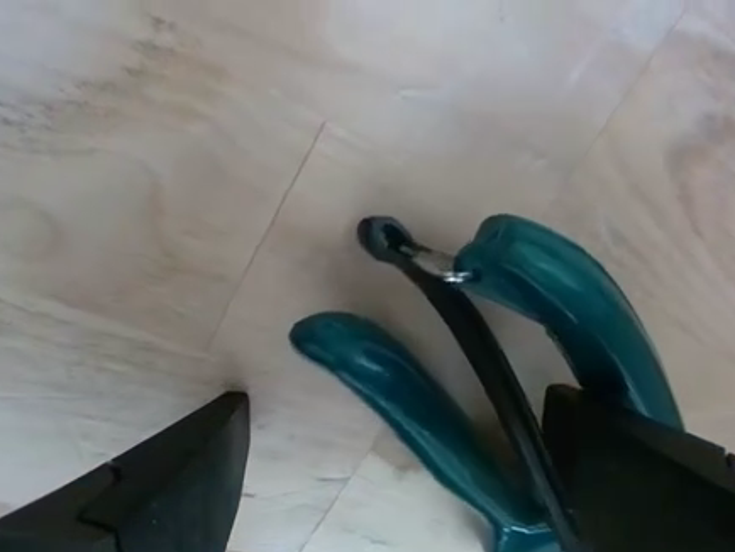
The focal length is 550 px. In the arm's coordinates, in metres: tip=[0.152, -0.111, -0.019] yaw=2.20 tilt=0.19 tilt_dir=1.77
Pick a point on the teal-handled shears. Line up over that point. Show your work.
Teal-handled shears: at (505, 373)
Going straight down, the gripper lands at: (390, 406)
Gap right in the image ≈ 0.016 m
Gap up in the image ≈ 0.015 m
Image right, in the arm's axes = (cos(yaw), sin(yaw)) = (cos(2.20), sin(2.20)) = (-0.589, 0.808)
Image up, in the arm's axes = (-sin(yaw), cos(yaw)) = (-0.808, -0.589)
Move = gap right × image right + gap up × image up = 0.016 × (-0.589, 0.808) + 0.015 × (-0.808, -0.589) = (-0.022, 0.004) m
New position = tip + move = (0.152, -0.111) + (-0.022, 0.004) = (0.130, -0.107) m
Distance to move = √((-0.022)² + 0.004²) = 0.022 m
Lined up before the move (within 0.02 m)? 0.022 ≥ 0.02, so no
